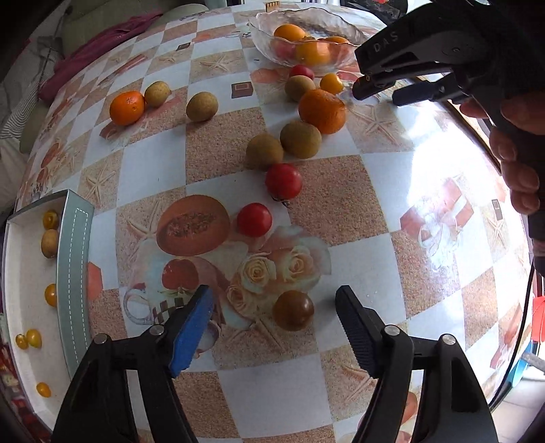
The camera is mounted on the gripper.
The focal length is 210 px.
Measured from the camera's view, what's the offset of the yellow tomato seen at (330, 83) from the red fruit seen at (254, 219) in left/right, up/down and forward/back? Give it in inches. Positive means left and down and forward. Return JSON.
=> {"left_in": -2.4, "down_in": -4.8, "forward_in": 1.2}
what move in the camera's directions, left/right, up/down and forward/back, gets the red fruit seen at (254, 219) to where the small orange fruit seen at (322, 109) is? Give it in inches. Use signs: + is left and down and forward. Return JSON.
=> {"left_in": -1.7, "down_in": -3.0, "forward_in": 0.3}
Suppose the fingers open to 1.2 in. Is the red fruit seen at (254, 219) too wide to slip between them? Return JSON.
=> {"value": false}
